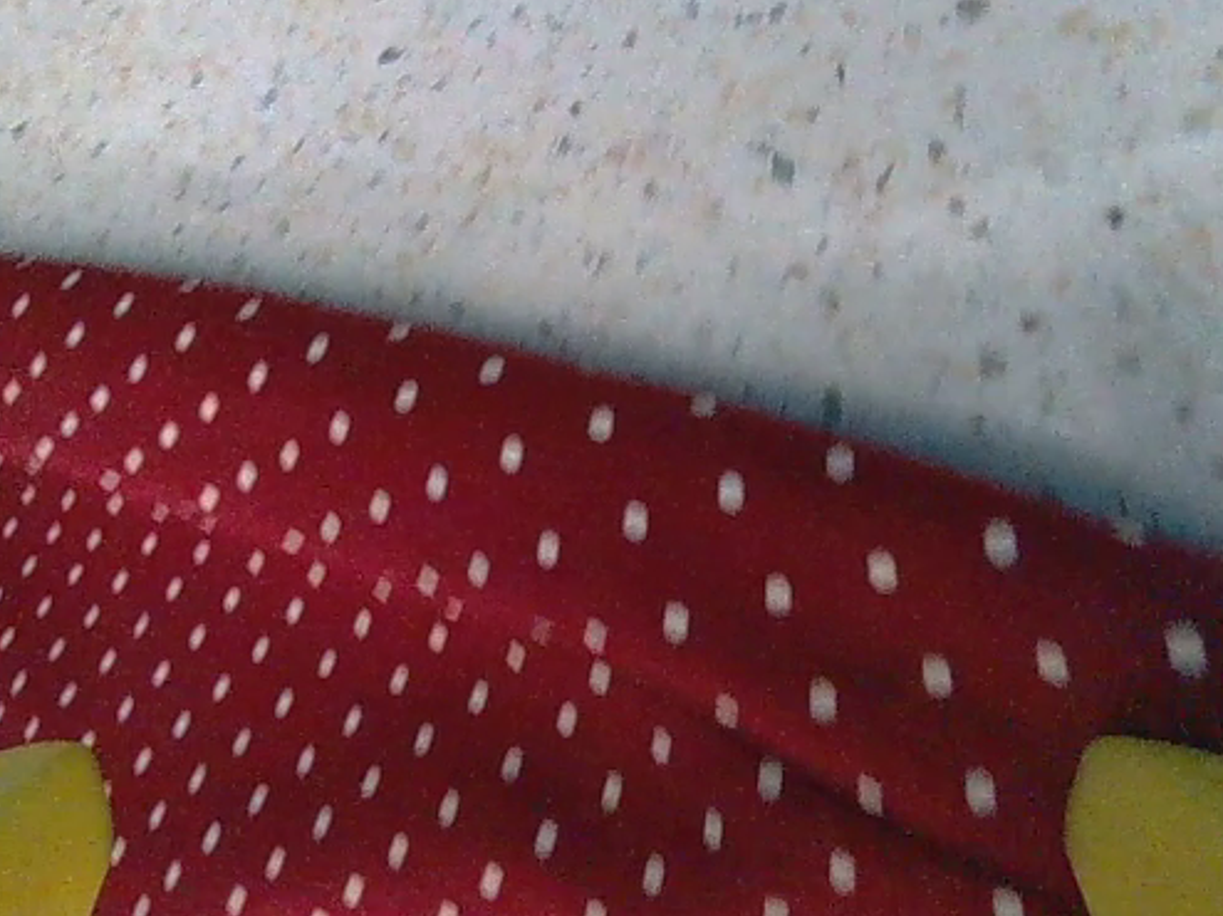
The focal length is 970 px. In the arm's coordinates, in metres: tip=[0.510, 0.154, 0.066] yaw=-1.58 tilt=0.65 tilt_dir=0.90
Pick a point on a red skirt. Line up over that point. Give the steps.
Red skirt: at (493, 679)
Where the gripper would land: (707, 697)
Offset right in the picture ≈ -0.036 m
Offset up in the picture ≈ -0.005 m
Picture right, in the arm's axes = (cos(yaw), sin(yaw)) = (cos(-1.58), sin(-1.58)) = (-0.009, -1.000)
Picture up, in the arm's axes = (-sin(yaw), cos(yaw)) = (1.000, -0.009)
Move = offset right * picture right + offset up * picture up = -0.036 * (-0.009, -1.000) + (-0.005) * (1.000, -0.009) = (-0.005, 0.036) m
Goal = tip + move = (0.510, 0.154) + (-0.005, 0.036) = (0.505, 0.190) m
Distance to move = sqrt((-0.005)^2 + 0.036^2) = 0.036 m
Lined up already (within 0.02 m)? 0.036 >= 0.02, so no
